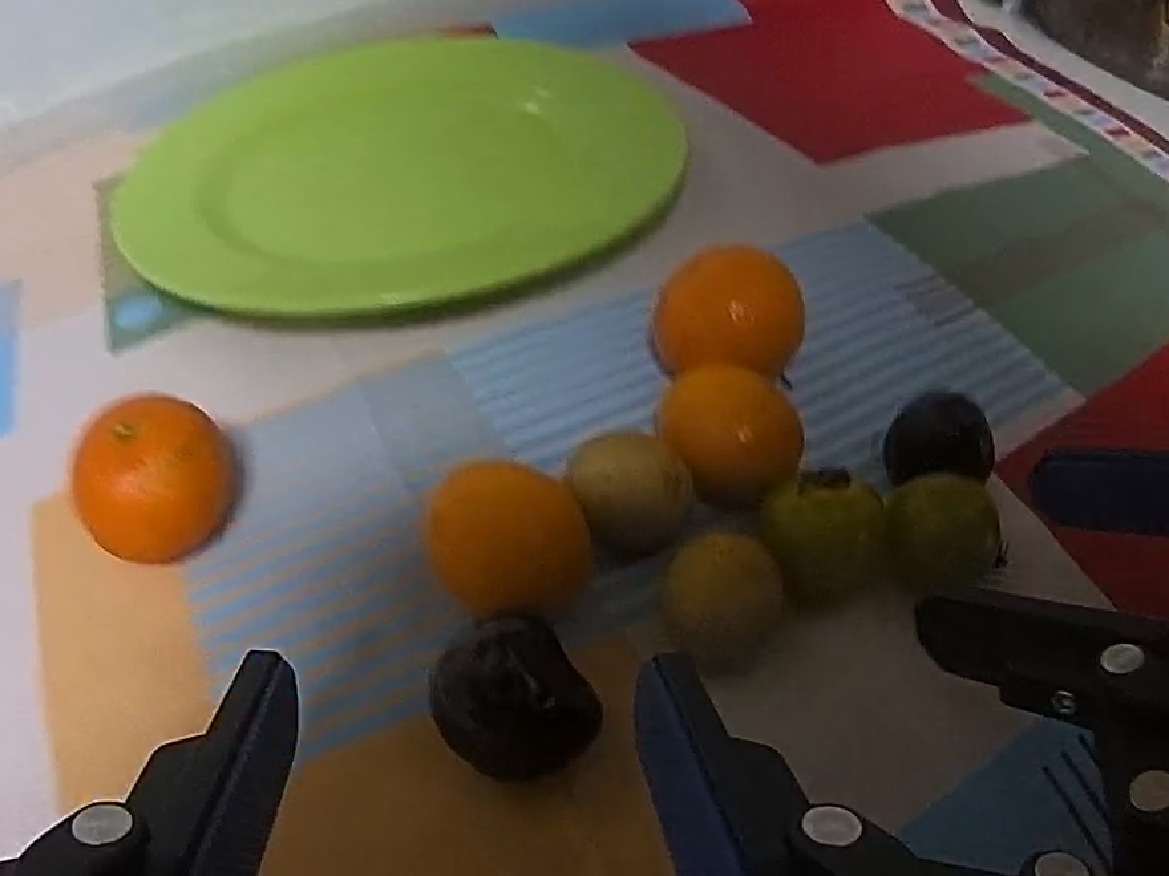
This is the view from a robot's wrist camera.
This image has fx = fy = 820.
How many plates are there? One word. One
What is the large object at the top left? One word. Plate
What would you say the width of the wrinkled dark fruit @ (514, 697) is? 0.026 metres.
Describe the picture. Gripper jaws reach over a colourful patchwork-patterned cloth where orange, green, yellowish and dark round fruits lie near a lime-green plate.
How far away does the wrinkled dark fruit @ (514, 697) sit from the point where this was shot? 0.133 metres.
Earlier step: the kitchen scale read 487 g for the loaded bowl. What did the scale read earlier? The scale read 487 g.
